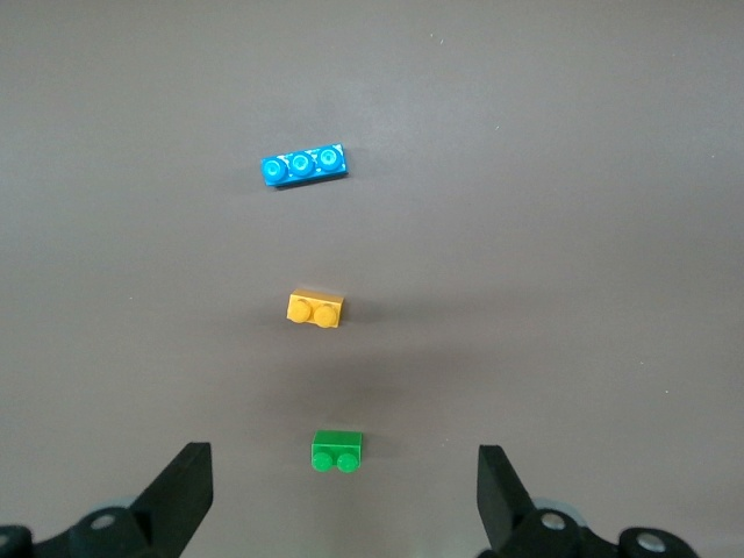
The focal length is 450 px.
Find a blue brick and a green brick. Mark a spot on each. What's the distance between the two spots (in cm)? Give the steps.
Blue brick: pixel (319, 163), depth ~ 50.7 cm
Green brick: pixel (337, 448), depth ~ 58.1 cm
Offset in the image plane ~ 34.8 cm
Depth offset = 58.1 - 50.7 = 7.4 cm
Distance = sqrt(offset in the image plane**2 + depth offset**2) = sqrt(34.8**2 + 7.4**2) = 35.6 cm
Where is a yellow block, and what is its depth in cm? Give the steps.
Position in the image: (310, 307)
Opposite edges: (288, 304), (340, 313)
Apparent size = sqrt((340 - 288)**2 + (313 - 304)**2) = 53 px
Actual size ~ 6.3 cm
Distance from the camera = focal length * actual size / apparent size = 450 * 6.3 / 53 = 53.5 cm
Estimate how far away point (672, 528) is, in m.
0.643
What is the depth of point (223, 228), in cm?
56.4
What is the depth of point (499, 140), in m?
0.545
